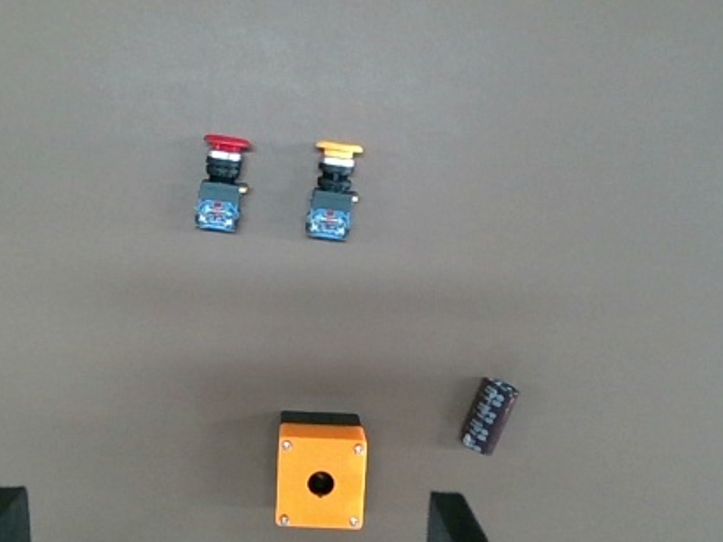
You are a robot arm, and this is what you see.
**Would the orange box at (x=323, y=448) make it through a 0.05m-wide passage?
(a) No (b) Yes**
a

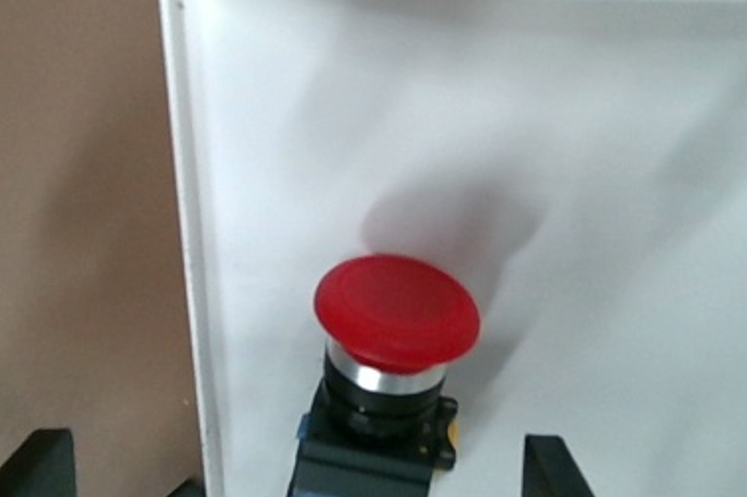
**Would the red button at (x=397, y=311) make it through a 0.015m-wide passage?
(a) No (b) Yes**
a

